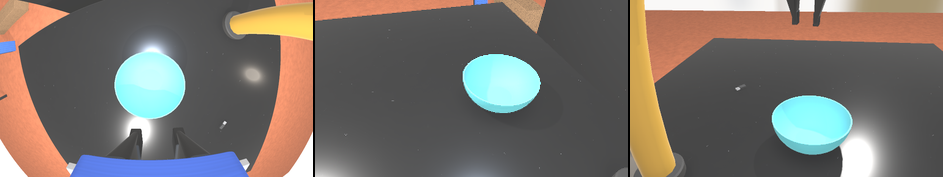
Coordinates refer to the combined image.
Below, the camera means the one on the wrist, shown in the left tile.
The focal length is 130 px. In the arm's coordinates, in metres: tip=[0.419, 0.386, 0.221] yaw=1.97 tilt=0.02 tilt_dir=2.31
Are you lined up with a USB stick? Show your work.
USB stick: pixel (222, 125)
Going straight down, the gripper lands at: (154, 72)
Offset right in the picture: about 0.247 m
Offset up in the picture: about -0.196 m
Picture right, in the arm's axes = (cos(yaw), sin(yaw)) = (cos(1.97), sin(1.97)) = (-0.389, 0.921)
Picture up, in the arm's axes = (-sin(yaw), cos(yaw)) = (-0.921, -0.389)
Move = offset right * picture right + offset up * picture up = 0.247 * (-0.389, 0.921) + (-0.196) * (-0.921, -0.389) = (0.084, 0.304) m
Goal = tip + move = (0.419, 0.386) + (0.084, 0.304) = (0.503, 0.690) m
Length of the move = sqrt(0.084^2 + 0.304^2) = 0.315 m
Lined up (within 0.02 m)? 0.315 >= 0.02, so no
